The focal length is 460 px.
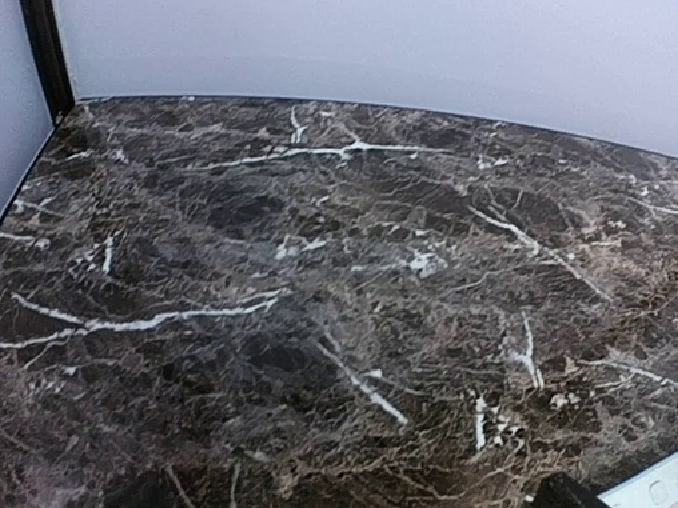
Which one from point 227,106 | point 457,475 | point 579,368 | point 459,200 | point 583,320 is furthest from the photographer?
point 227,106

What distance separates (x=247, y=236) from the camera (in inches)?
15.07

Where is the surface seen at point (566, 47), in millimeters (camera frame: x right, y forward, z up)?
(289, 495, 266)

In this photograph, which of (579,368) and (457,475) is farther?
(579,368)

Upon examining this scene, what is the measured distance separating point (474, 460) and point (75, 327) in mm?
305

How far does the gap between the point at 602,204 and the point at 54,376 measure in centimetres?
56.8

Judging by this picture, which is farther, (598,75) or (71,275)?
(598,75)

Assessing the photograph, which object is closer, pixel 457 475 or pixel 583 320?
pixel 457 475

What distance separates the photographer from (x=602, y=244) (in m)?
0.43

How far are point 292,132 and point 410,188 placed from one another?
0.468 feet

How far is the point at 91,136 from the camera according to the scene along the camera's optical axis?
454 millimetres

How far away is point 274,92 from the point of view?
549 millimetres

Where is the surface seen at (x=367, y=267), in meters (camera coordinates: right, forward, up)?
(0.023, 0.375, -0.011)

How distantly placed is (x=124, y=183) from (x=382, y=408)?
0.32 m

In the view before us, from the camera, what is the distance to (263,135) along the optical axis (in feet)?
1.56

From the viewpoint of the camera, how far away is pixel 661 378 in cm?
32.9

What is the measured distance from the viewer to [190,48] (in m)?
0.50

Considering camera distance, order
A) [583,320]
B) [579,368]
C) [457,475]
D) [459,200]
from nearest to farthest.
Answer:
[457,475] < [579,368] < [583,320] < [459,200]

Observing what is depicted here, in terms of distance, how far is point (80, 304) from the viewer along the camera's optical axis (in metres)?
0.32

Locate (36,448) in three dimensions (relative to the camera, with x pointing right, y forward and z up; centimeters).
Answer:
(-20.6, 24.4, -13.0)

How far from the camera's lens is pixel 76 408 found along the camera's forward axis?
0.27m

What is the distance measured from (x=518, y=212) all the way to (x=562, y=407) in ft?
0.68

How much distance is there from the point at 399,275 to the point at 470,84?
1.027 feet
